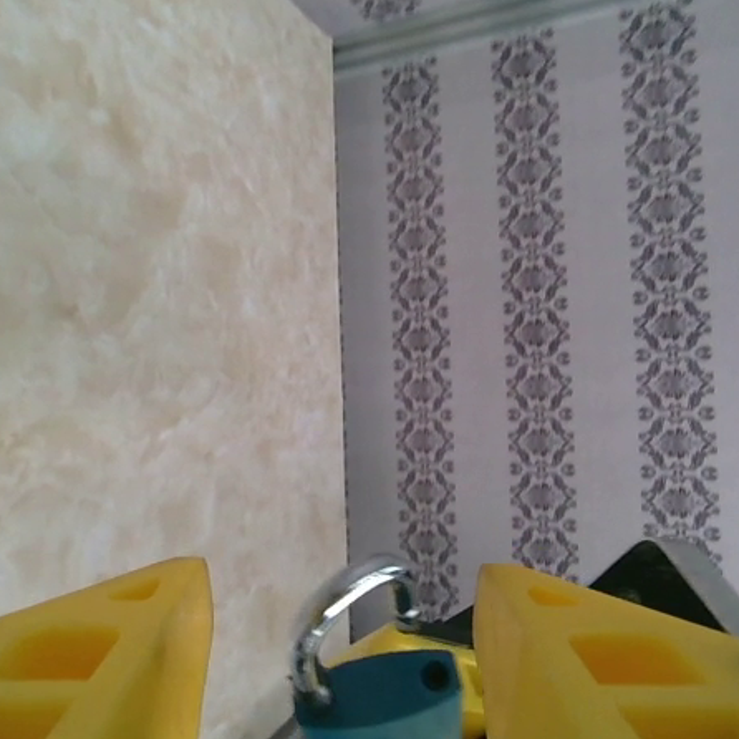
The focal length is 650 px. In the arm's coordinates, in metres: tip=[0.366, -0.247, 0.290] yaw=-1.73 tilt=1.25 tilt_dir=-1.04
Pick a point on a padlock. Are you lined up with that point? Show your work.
Padlock: pixel (380, 696)
Where the gripper would land if it went straight down: left of the picture
Offset right in the picture ≈ 0.055 m
Offset up in the picture ≈ -0.031 m
Picture right, in the arm's axes = (cos(yaw), sin(yaw)) = (cos(-1.73), sin(-1.73)) = (-0.159, -0.987)
Picture up, in the arm's axes = (-sin(yaw), cos(yaw)) = (0.987, -0.159)
Move = offset right × picture right + offset up × picture up = 0.055 × (-0.159, -0.987) + (-0.031) × (0.987, -0.159) = (-0.039, -0.049) m
Target = tip + move = (0.366, -0.247) + (-0.039, -0.049) = (0.327, -0.296) m
Distance to move = √((-0.039)² + (-0.049)²) = 0.063 m
Lined up (within 0.02 m)? 0.063 ≥ 0.02, so no
